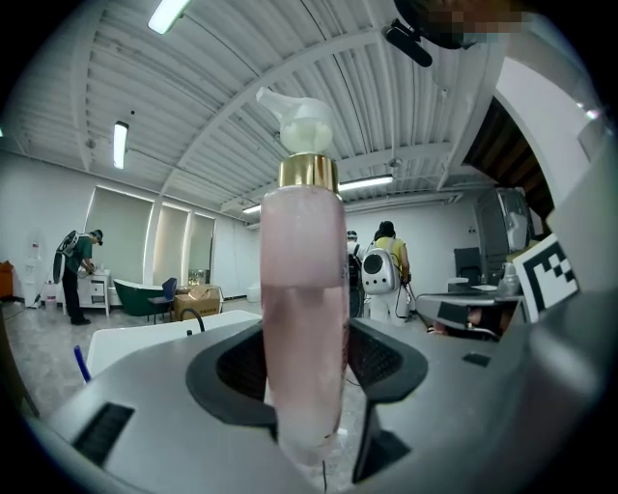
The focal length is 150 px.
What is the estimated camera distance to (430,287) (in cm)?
289.2

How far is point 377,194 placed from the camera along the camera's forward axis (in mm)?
3528

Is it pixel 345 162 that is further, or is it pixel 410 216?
pixel 410 216

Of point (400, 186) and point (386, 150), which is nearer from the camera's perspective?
point (386, 150)

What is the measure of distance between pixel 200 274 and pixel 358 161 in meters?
5.045

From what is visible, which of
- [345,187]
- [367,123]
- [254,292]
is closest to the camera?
[367,123]

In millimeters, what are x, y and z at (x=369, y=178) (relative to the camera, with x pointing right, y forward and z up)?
(1040, 2324, 1219)

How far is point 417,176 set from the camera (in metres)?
2.434

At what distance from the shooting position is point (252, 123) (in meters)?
1.541

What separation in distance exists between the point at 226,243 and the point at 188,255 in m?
1.322

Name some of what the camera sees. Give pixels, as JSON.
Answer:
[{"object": "tall pink soap bottle", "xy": [304, 329]}]

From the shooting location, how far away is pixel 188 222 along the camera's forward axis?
3481 millimetres

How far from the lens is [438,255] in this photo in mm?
2872

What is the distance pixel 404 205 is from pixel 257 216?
4628 mm

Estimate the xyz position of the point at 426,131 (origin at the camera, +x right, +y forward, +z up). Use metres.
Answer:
(1.719, 1.468, 1.729)

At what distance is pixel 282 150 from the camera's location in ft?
6.990

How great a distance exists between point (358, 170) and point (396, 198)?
1.172m

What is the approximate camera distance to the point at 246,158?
7.348 feet
